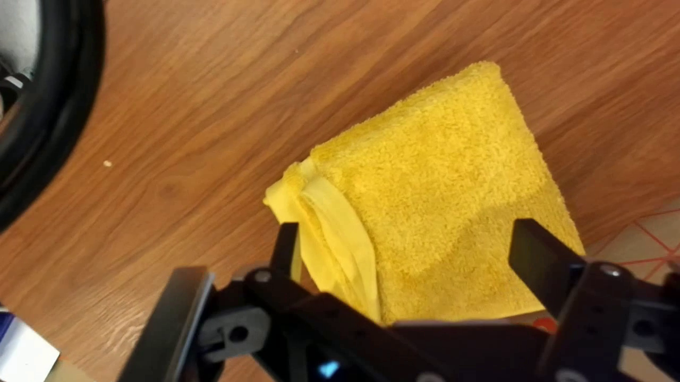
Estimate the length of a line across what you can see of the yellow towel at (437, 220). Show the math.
Real size ≈ 18.5 cm
Opposite edges: (314, 280), (546, 167)
Size in pixels = √((546 - 314)² + (280 - 167)²) = 258 px
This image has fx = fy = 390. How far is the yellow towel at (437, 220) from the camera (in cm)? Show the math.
Distance from the camera = focal length · real size / size in pixels = 390 · 18.5 / 258 = 28.0 cm
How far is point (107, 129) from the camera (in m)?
0.293
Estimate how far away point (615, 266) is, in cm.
11.9
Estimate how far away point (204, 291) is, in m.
0.105
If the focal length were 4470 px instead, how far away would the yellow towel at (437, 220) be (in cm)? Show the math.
Distance from the camera = focal length · real size / size in pixels = 4470 · 18.5 / 258 = 320.5 cm
